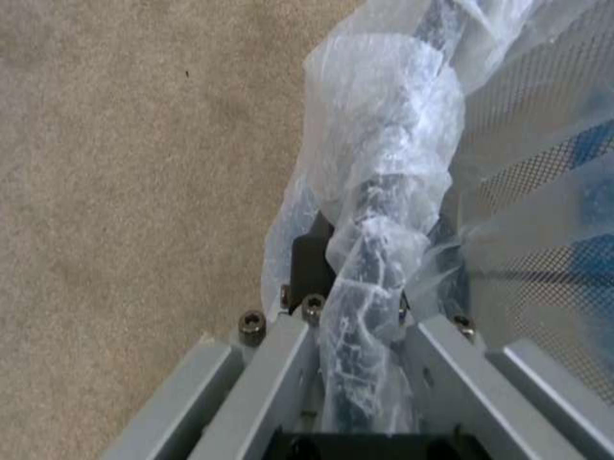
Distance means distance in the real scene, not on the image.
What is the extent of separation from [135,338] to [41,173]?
16.0cm

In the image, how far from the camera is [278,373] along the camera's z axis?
7.7 centimetres

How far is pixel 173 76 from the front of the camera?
1.095 ft

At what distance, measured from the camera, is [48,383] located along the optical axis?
31.1cm

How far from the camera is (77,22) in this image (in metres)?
0.33

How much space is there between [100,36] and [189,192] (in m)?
0.16

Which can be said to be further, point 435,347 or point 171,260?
point 171,260

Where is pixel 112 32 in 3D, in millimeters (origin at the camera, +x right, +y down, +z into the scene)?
(-206, -161, 330)

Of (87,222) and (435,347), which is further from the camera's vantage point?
(87,222)

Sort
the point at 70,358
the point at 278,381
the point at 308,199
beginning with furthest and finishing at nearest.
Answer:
the point at 70,358, the point at 308,199, the point at 278,381

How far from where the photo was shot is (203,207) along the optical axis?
33.3 centimetres

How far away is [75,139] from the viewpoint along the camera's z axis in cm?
32.2

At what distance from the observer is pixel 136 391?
0.32 m

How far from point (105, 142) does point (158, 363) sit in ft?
0.60

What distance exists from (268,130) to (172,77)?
111mm

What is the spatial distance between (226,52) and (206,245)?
6.26 inches

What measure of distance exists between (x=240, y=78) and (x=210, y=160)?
2.94 inches

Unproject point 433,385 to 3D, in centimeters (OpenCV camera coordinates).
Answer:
(3.5, 3.1, 8.5)

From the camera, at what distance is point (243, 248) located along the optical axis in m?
0.34

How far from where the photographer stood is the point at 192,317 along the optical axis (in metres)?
0.33

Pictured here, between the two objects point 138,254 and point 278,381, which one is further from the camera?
point 138,254

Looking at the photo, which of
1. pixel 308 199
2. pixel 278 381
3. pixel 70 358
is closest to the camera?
pixel 278 381

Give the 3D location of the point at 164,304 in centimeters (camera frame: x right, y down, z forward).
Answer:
(-14.8, 5.6, 32.6)
